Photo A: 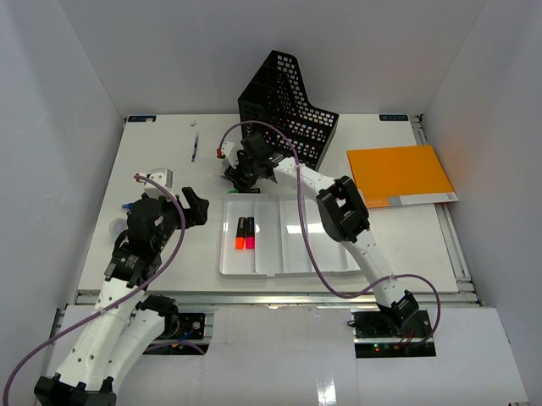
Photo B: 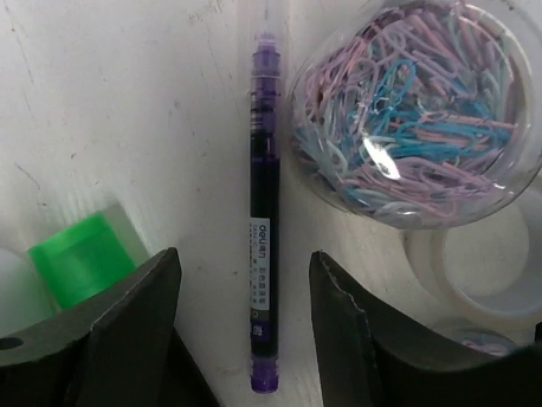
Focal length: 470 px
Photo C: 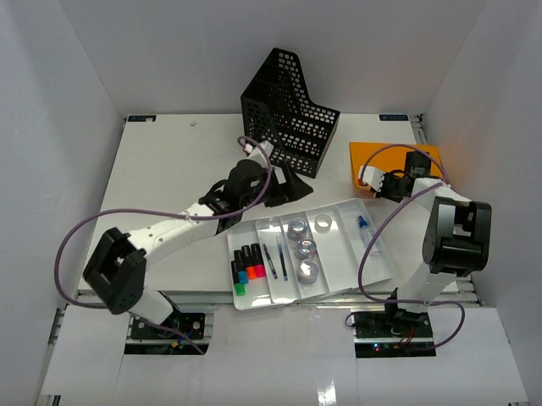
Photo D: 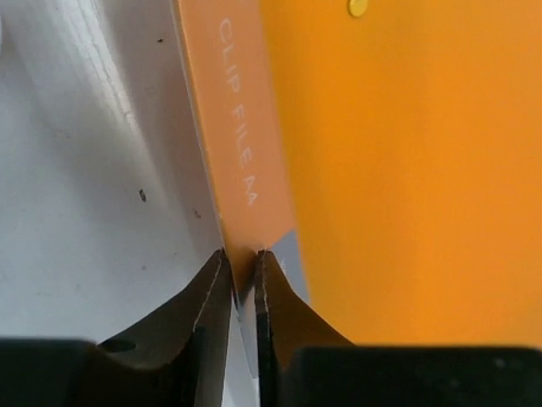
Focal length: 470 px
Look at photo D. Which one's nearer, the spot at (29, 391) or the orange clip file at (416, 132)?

spot at (29, 391)

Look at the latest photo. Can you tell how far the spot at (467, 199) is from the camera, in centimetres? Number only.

23.0

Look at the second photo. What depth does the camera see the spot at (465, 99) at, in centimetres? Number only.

10.7

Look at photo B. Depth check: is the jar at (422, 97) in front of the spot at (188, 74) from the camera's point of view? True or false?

True.

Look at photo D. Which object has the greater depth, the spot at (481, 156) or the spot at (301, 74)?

spot at (481, 156)

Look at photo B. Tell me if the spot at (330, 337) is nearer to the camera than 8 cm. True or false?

False.

